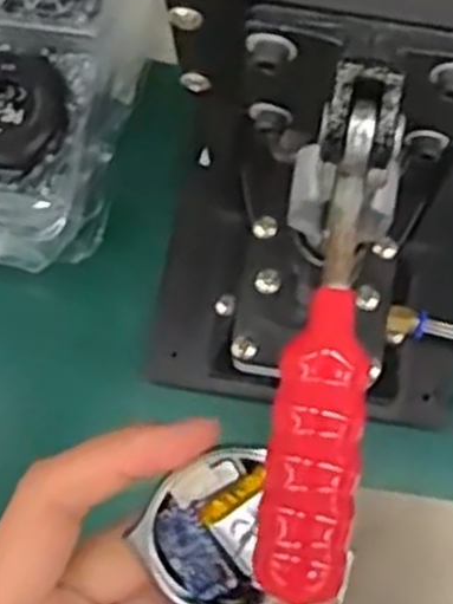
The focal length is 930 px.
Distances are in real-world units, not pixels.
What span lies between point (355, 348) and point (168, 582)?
9.8 cm

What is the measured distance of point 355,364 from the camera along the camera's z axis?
19.0 centimetres

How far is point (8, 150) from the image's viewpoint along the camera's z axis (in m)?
0.345

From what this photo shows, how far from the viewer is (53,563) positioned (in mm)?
242

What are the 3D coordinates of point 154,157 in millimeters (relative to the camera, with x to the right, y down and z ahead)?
(-36, -72, 463)

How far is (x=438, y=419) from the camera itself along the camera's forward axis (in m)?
0.389

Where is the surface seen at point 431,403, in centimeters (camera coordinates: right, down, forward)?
(8.5, 4.2, 38.5)

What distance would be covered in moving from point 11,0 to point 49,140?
0.066 meters

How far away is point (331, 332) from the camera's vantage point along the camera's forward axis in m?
0.189

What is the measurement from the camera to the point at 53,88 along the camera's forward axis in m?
0.347

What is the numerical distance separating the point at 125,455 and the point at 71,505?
18 mm

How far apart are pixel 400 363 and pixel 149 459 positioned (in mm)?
166

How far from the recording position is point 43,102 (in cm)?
34.4

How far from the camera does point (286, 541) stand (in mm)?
184

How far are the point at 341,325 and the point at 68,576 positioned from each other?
0.115 meters

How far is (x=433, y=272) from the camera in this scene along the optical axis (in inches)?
15.15

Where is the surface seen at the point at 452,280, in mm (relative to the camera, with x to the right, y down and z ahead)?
(96, -9, 388)
